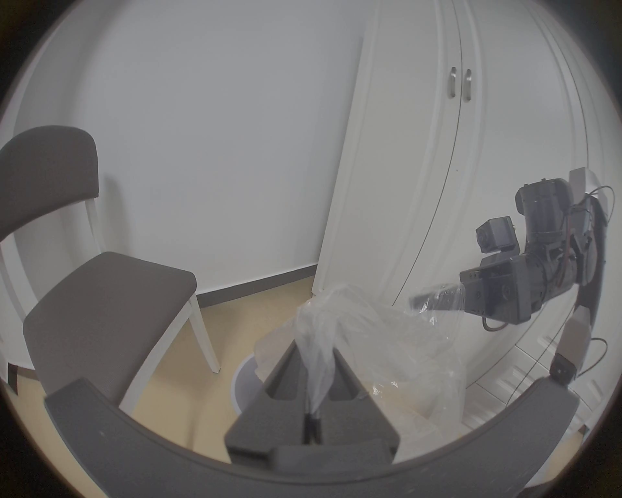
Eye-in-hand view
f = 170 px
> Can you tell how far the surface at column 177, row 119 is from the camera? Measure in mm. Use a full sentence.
Measured from the camera, the surface at column 177, row 119 is 372 mm away.
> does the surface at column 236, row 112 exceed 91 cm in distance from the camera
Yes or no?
no
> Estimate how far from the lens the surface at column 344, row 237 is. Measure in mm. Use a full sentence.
The distance between the lens and the surface at column 344, row 237 is 675 mm.
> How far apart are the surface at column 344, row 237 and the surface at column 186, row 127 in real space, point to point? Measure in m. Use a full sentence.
The distance separating the surface at column 344, row 237 and the surface at column 186, row 127 is roughly 0.716 m.
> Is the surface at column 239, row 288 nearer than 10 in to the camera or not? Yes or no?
no
